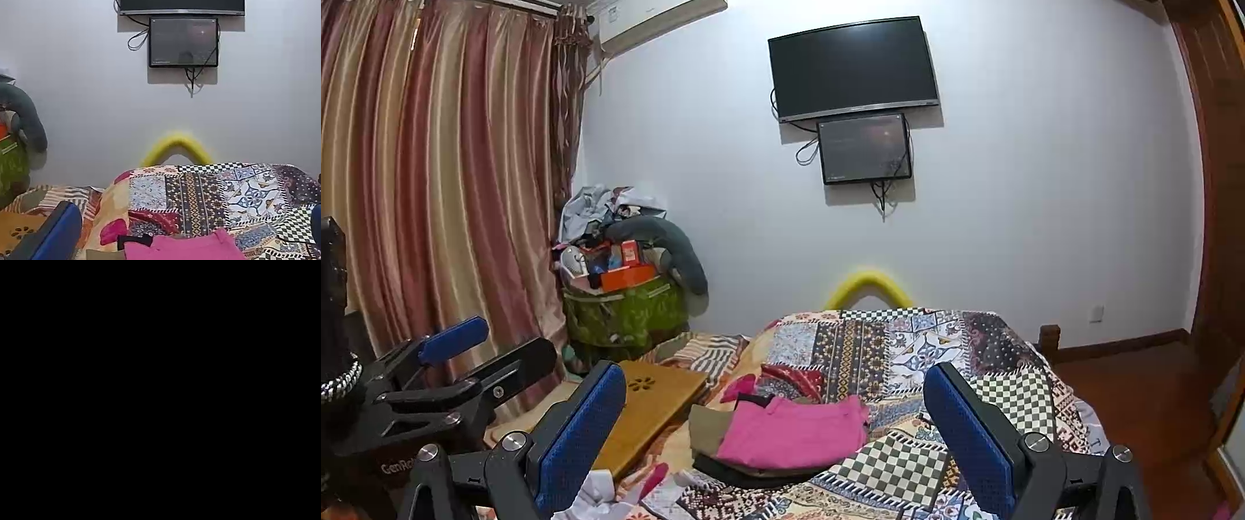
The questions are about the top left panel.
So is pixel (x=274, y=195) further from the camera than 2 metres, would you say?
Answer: No.
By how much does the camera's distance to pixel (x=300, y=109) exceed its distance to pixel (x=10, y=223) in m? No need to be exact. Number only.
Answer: 0.8
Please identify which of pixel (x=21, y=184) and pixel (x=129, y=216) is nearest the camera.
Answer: pixel (x=129, y=216)
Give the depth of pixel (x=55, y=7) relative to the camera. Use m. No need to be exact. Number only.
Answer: 1.5
